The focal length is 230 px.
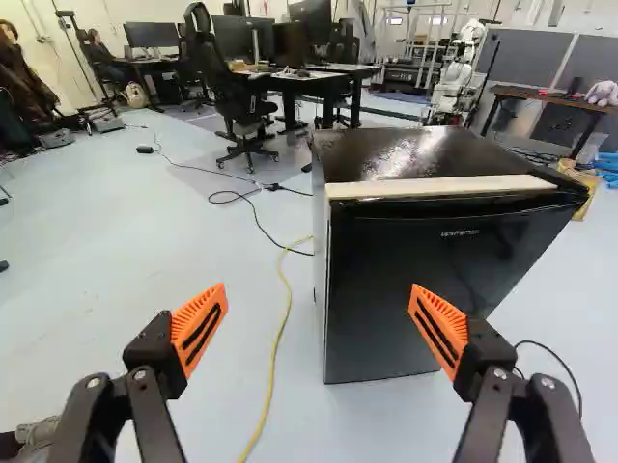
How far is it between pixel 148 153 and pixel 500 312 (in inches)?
141.65

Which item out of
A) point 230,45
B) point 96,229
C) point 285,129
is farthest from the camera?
point 285,129

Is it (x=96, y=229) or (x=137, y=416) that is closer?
(x=137, y=416)

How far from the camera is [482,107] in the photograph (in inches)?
116.94

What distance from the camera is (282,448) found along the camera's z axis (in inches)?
28.19

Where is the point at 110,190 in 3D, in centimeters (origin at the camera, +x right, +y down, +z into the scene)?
(-186.0, -44.9, 203.1)

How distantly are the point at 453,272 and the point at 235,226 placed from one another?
1423 mm

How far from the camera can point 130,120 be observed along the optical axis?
13.116ft

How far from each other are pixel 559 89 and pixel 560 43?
1.448 ft

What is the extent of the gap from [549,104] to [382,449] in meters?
3.749

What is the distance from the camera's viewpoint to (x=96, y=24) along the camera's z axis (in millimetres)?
3871

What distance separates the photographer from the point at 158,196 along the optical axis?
1.941 metres

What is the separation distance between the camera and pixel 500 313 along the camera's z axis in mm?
1106

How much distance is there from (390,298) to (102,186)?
9.034ft

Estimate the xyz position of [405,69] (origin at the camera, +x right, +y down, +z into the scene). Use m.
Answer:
(2.130, -4.206, 5.608)

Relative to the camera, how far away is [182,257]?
1380 millimetres

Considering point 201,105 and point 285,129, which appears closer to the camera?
point 285,129

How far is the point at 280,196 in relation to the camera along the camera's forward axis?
6.294ft

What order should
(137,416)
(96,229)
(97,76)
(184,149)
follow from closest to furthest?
(137,416)
(96,229)
(184,149)
(97,76)

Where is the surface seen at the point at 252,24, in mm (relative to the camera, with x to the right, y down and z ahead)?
(-617, -2023, 2114)

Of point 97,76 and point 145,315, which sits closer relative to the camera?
point 145,315

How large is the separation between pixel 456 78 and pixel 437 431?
123.82 inches

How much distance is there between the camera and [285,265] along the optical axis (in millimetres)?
1314
